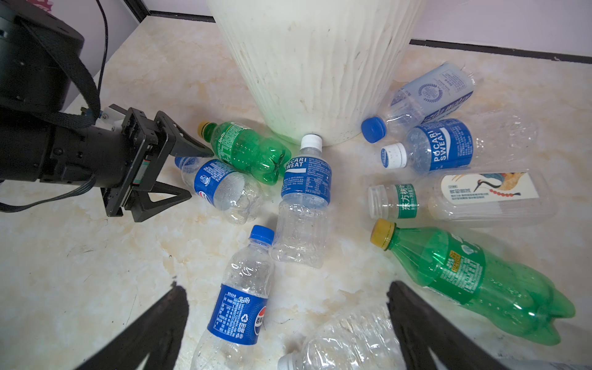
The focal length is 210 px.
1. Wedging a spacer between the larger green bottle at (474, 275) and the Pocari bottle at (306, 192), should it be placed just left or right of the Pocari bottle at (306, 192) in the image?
right
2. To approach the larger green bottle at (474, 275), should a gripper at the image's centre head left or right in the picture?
right
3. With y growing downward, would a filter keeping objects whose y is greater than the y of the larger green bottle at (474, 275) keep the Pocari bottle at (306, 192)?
no
